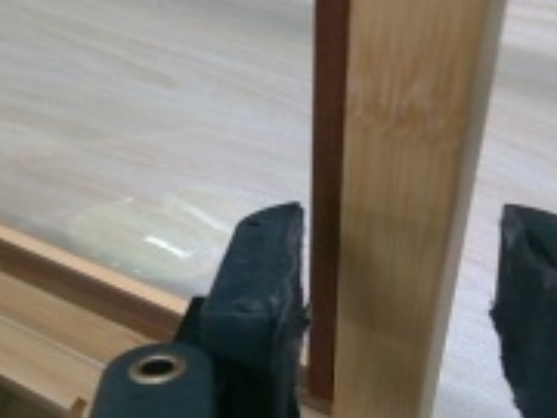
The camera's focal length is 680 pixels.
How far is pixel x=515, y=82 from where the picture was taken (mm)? around 299 mm
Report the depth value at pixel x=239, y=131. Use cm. around 31.4 cm
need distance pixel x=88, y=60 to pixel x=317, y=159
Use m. around 0.287 m
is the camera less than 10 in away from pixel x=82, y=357 yes
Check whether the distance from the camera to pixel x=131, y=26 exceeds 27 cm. yes
